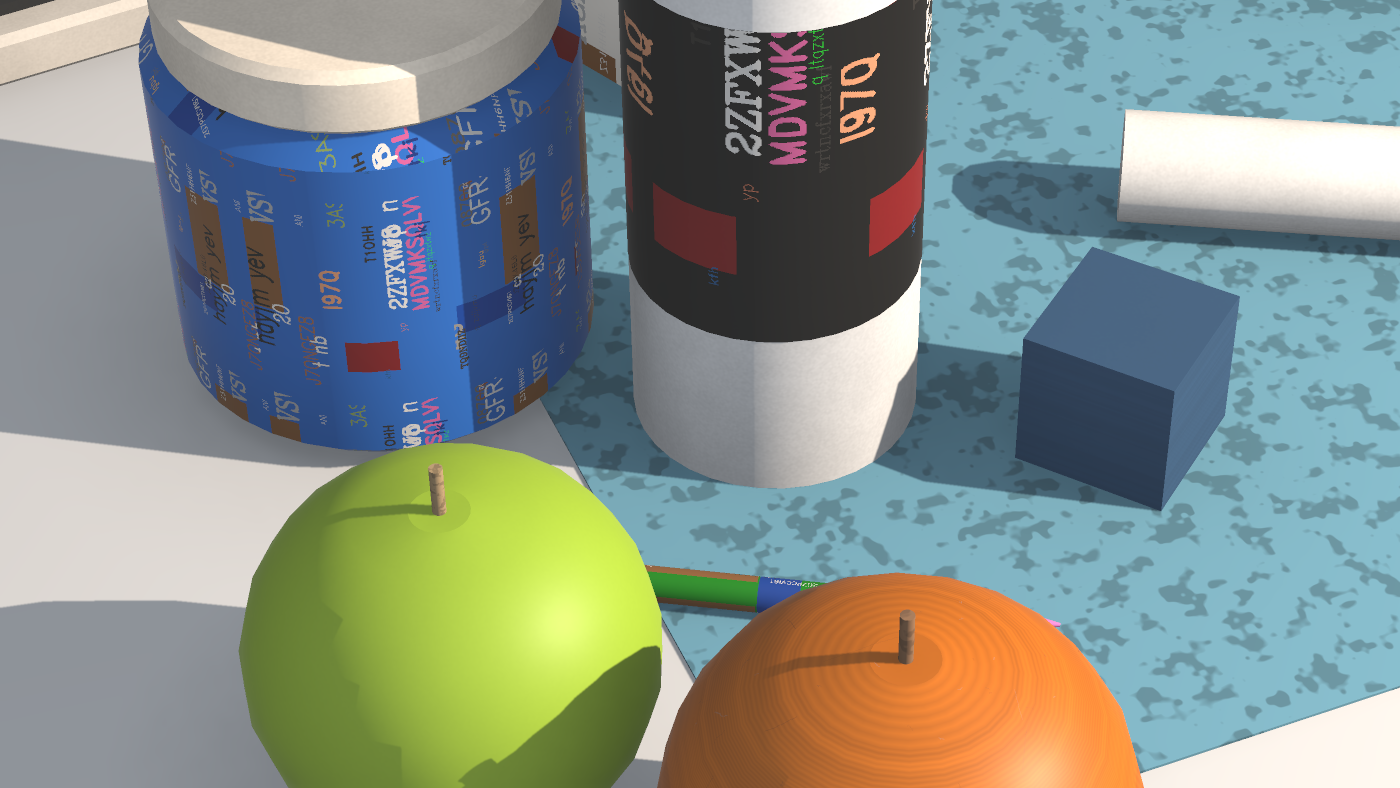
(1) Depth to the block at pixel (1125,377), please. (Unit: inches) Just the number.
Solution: 25.5
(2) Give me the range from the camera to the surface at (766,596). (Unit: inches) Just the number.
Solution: 25.2
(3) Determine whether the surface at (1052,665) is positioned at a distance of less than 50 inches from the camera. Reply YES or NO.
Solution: YES
